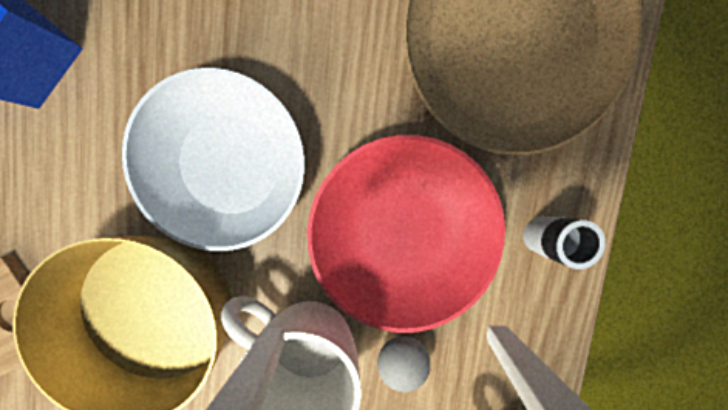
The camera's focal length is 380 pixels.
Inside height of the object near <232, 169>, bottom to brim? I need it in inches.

1.2 inches.

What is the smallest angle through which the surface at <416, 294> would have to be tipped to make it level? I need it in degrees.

35°.

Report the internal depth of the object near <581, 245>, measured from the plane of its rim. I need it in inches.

1.8 inches.

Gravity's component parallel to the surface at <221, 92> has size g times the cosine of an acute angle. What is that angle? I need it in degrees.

36°.

